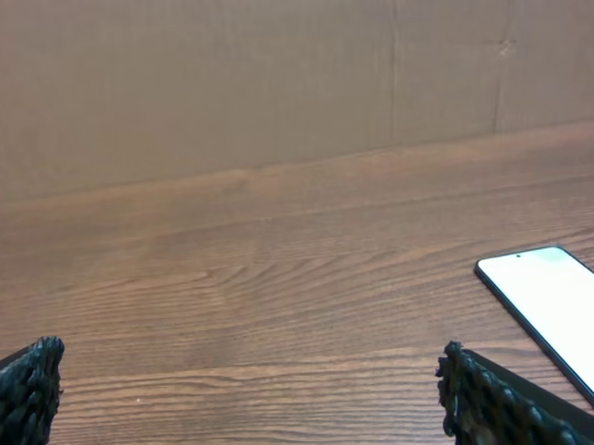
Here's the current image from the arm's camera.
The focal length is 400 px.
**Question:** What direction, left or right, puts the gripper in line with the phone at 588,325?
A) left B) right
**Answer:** B

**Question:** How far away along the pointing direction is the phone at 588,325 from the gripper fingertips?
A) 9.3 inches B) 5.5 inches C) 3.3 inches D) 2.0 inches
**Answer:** B

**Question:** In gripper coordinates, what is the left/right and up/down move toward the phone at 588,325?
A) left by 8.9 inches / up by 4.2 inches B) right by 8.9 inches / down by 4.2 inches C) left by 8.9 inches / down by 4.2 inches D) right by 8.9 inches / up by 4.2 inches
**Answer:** B

